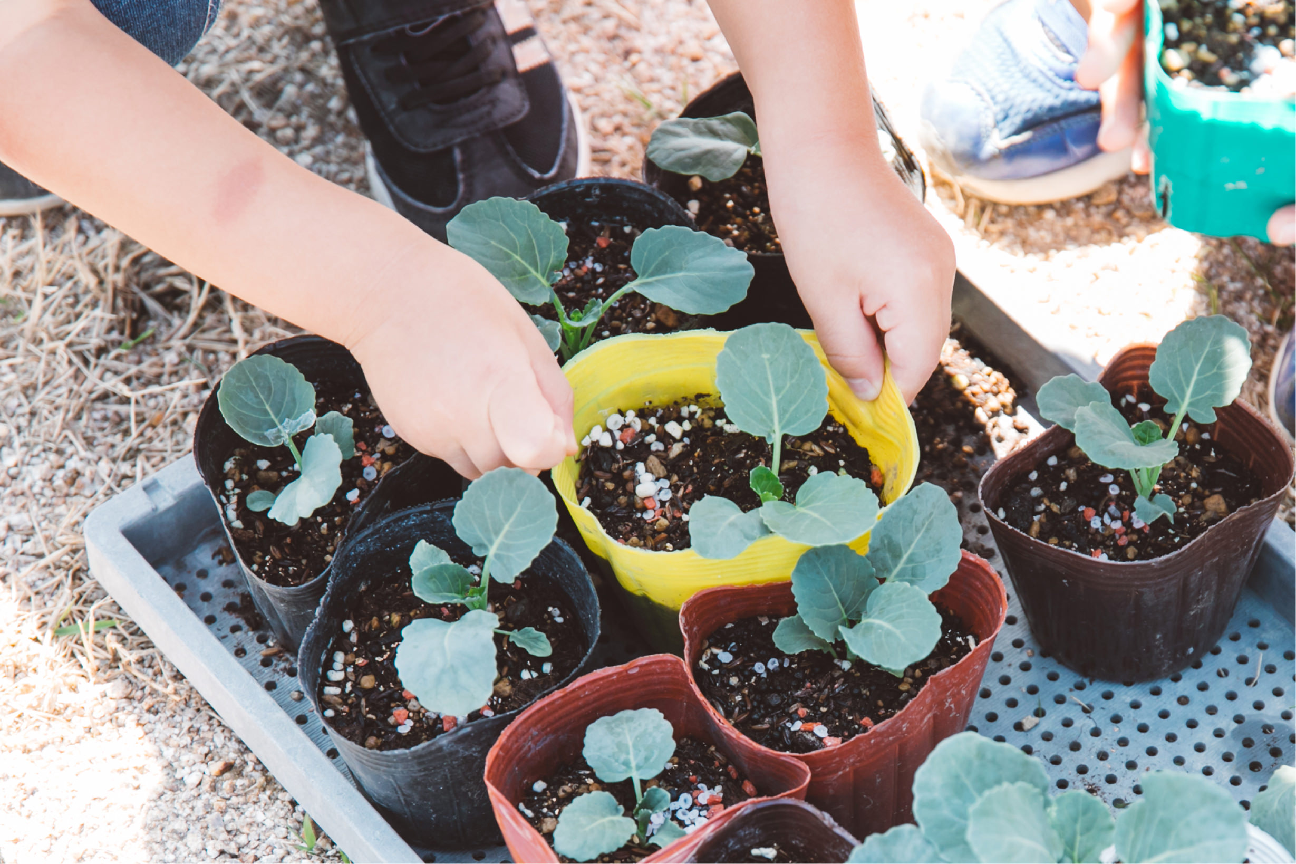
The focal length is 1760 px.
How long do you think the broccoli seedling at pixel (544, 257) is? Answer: around 3.5 in
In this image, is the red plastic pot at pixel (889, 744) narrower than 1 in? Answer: no
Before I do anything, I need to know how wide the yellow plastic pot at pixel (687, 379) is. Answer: around 3.7 in
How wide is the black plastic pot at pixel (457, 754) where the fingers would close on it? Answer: around 3.8 in
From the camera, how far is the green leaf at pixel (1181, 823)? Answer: around 15.4 in
